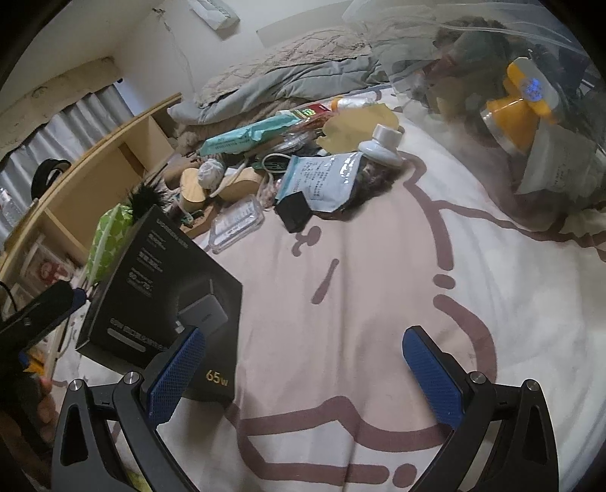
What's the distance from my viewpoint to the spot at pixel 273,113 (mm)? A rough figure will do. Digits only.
690
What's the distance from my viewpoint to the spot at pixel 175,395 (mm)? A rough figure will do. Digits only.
71
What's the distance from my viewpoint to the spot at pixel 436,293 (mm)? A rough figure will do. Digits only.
123
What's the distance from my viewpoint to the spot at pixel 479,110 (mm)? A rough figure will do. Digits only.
118
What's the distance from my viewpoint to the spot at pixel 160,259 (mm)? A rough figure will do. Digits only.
119
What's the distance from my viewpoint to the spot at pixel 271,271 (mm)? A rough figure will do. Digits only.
195
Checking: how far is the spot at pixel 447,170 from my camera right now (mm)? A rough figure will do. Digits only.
187
